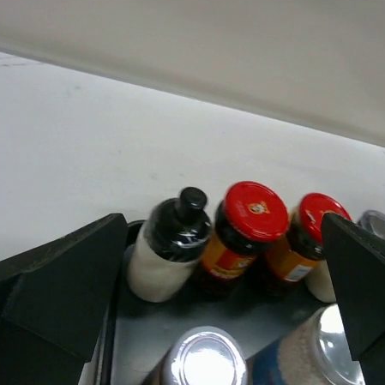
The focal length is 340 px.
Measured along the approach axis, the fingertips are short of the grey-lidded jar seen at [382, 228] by 12 centimetres.
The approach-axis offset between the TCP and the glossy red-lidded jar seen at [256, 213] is 9 centimetres.
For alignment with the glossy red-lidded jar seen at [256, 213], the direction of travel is right.
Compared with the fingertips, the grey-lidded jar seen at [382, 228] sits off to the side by 17 centimetres to the right.
